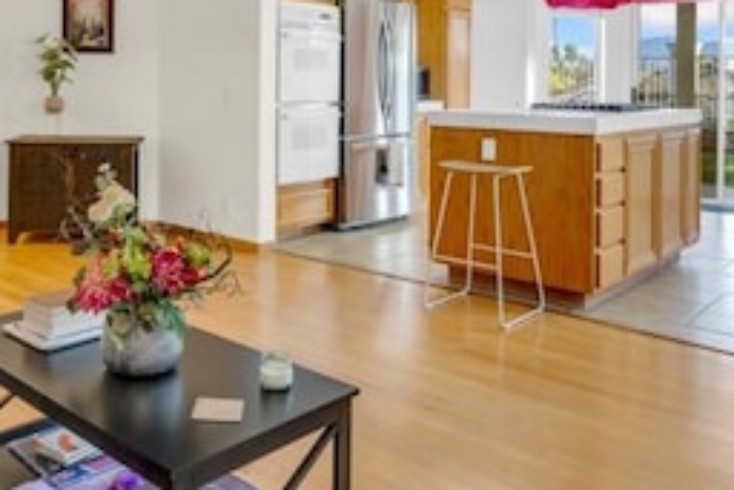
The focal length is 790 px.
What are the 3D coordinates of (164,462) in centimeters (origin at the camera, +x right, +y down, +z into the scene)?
(-40, 41, 155)

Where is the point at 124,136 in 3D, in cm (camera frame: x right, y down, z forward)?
(-180, -80, 562)

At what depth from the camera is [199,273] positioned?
1880 mm

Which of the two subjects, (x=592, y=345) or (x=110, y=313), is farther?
(x=592, y=345)

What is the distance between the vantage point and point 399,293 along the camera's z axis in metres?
4.52

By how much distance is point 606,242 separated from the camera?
4.41 metres

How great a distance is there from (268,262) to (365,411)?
2.24 meters

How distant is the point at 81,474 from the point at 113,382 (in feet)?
1.32

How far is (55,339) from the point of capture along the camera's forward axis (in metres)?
2.02

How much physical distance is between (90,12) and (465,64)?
346 centimetres

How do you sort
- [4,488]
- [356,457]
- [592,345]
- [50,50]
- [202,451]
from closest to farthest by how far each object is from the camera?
[202,451], [4,488], [356,457], [592,345], [50,50]

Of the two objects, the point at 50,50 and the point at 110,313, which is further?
the point at 50,50

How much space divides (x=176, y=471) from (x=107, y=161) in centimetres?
409

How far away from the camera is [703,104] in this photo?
846 cm

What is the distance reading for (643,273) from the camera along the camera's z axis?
16.7 feet

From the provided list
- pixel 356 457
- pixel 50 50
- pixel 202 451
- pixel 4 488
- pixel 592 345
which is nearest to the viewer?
pixel 202 451

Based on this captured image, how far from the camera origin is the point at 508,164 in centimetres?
447

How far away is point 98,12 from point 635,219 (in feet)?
12.4

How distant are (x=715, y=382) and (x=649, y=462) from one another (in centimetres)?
88

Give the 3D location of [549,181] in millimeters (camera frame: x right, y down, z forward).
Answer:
(883, -354, 4360)

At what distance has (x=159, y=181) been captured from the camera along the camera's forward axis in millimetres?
5865

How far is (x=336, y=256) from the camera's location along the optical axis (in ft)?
17.3

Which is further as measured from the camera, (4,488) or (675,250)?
(675,250)
